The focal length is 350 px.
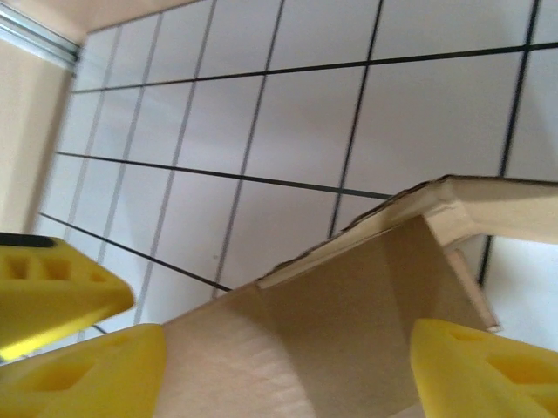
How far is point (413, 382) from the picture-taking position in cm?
8.6

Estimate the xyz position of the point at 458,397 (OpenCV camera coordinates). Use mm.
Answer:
(37, 38, 70)

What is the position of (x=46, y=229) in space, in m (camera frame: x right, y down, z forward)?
(-0.355, 0.026, 0.522)

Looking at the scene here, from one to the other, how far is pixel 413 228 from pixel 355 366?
0.130 feet

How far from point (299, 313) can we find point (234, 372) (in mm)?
27

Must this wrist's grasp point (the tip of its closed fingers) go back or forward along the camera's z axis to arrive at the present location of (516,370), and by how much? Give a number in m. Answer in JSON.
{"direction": "back", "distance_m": 0.023}

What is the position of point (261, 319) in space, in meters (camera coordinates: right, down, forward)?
(-0.005, 0.030, 0.098)

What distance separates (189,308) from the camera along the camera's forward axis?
0.32 metres

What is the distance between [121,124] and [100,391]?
0.45 metres

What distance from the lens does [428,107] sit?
0.754 ft

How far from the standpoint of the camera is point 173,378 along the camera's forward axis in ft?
0.38

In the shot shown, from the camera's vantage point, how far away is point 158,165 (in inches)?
15.30

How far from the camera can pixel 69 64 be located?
24.31 inches

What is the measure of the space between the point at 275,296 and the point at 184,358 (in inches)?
1.64

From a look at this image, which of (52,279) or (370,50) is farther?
(370,50)

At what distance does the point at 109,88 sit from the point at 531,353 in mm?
546

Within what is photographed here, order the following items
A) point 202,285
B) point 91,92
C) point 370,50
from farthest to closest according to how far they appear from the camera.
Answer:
point 91,92, point 202,285, point 370,50

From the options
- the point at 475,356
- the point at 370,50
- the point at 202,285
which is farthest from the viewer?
the point at 202,285

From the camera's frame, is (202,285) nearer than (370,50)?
No

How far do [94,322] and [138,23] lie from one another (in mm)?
459

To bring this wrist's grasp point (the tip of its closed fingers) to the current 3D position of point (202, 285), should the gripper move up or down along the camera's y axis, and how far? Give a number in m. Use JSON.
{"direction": "down", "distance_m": 0.033}

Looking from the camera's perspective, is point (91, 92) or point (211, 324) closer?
point (211, 324)

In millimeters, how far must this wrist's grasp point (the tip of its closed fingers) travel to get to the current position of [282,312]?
7

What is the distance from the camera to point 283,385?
0.306ft

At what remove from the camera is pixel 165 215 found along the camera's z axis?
0.37m

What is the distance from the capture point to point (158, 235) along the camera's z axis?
1.207 ft

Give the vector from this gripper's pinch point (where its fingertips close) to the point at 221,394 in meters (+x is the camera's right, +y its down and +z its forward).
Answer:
(-0.019, 0.020, 0.010)
